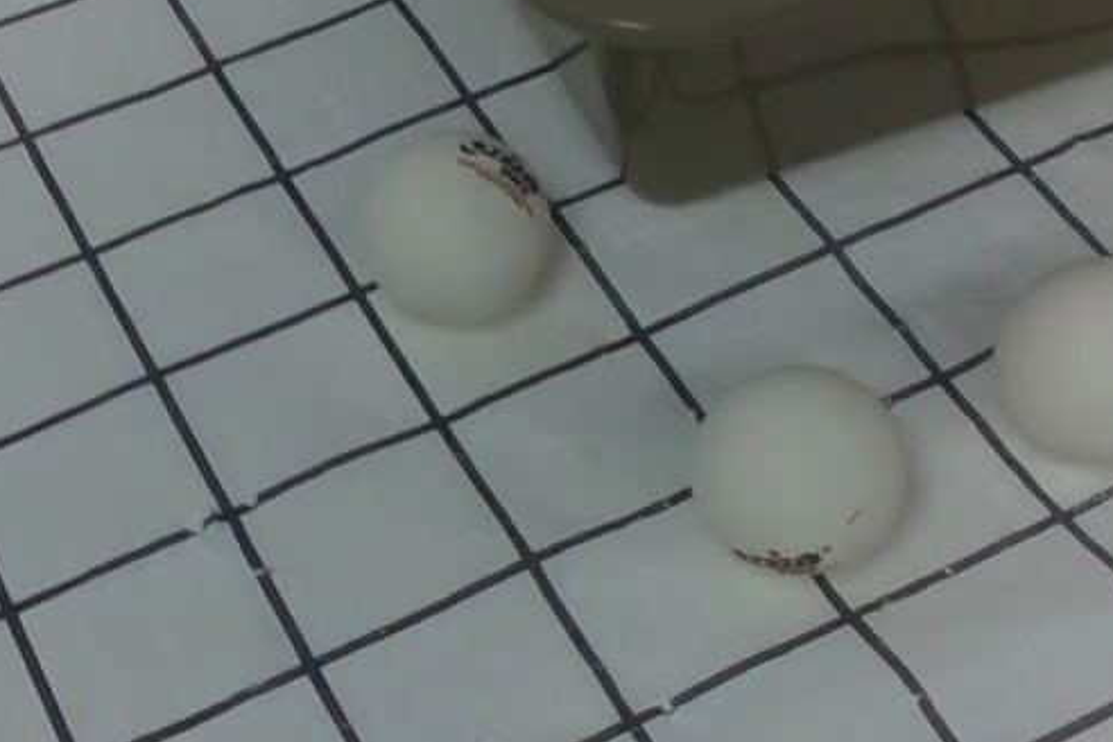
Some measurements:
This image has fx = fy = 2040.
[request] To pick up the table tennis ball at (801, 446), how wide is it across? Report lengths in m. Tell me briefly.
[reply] Roughly 0.040 m.
